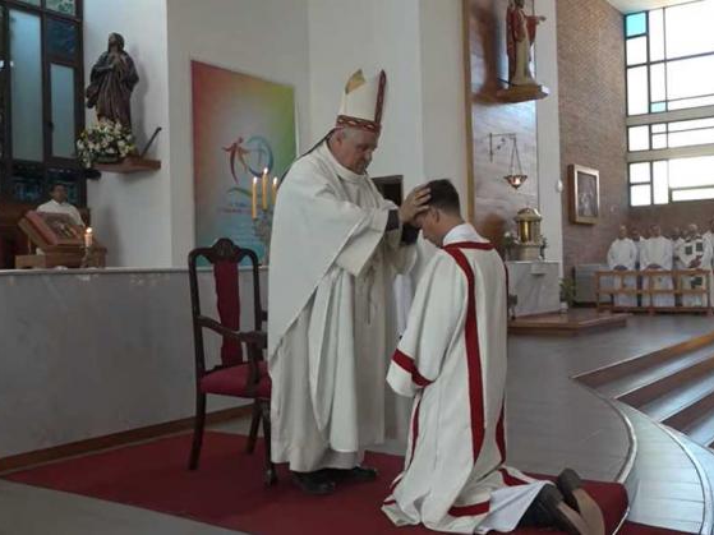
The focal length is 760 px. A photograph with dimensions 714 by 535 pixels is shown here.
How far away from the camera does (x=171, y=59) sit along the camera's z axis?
8.39m

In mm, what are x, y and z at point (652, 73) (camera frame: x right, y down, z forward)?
(7318, -4815, 18696)

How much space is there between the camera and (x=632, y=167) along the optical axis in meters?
18.9

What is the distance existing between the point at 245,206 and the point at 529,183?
5572mm

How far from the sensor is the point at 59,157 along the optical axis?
906 cm

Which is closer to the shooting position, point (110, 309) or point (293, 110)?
point (110, 309)

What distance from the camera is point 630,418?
4.87 metres

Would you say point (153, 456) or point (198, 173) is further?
point (198, 173)

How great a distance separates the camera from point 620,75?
18.5 m

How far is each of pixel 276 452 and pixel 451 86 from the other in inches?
338

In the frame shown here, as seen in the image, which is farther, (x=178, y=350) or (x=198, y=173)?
(x=198, y=173)

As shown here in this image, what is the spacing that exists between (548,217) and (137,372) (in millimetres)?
10559

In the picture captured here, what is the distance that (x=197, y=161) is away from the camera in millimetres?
8621

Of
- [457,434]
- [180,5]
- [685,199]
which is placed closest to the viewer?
[457,434]

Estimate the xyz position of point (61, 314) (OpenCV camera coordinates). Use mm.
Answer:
(-1531, 246, 4022)

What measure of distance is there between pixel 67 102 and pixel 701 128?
48.7 feet

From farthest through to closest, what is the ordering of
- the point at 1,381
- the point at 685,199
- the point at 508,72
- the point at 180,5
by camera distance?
the point at 685,199 → the point at 508,72 → the point at 180,5 → the point at 1,381

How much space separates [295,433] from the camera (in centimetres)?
307

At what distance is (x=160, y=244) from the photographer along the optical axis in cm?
850

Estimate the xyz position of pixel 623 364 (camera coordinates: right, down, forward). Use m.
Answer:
(2.44, 0.89, 6.90)

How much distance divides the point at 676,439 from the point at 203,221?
5.89 metres

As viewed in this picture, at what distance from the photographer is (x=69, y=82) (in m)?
9.21

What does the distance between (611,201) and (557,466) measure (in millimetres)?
15008
